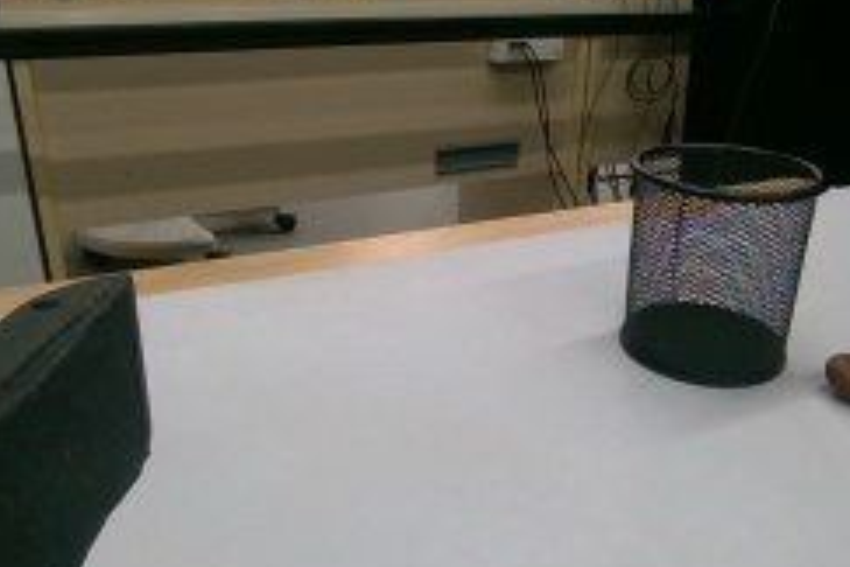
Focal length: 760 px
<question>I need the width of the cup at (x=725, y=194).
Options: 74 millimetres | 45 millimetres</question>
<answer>74 millimetres</answer>
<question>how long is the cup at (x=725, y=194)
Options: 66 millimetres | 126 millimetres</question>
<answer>126 millimetres</answer>
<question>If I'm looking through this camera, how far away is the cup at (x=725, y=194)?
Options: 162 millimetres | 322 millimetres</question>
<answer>322 millimetres</answer>
